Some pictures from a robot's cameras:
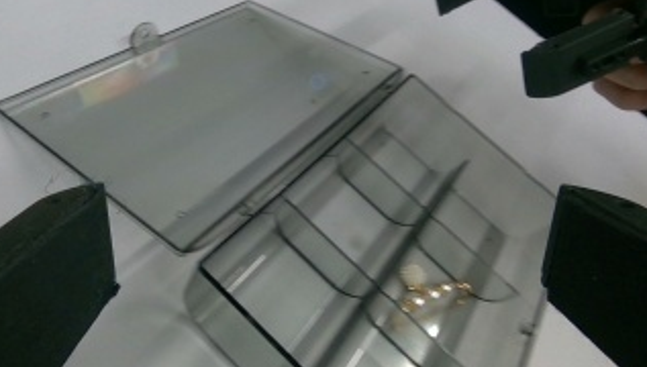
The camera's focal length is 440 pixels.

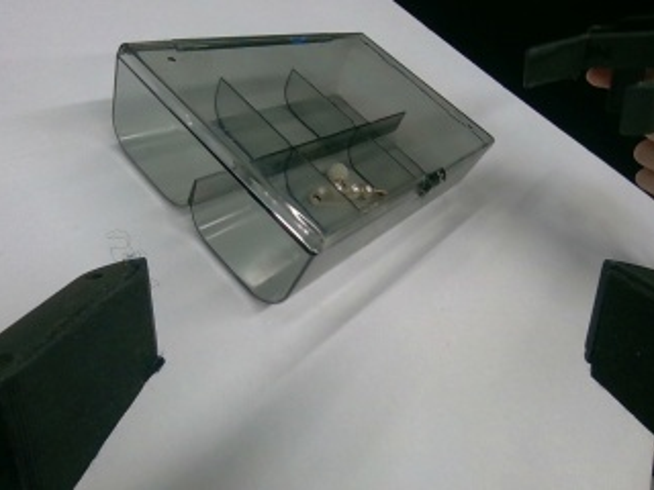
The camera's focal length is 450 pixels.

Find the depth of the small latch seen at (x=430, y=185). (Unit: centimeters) 23.0 cm.
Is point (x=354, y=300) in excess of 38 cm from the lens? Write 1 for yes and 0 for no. 0
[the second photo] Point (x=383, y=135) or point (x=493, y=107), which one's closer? Point (x=383, y=135).
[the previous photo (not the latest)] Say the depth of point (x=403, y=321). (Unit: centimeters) 22.8 cm.
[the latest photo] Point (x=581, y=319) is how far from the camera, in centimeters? 28.6 cm.
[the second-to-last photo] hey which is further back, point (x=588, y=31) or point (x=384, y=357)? Point (x=384, y=357).
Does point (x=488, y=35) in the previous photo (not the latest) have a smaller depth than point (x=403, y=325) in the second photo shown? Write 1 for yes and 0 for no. 0
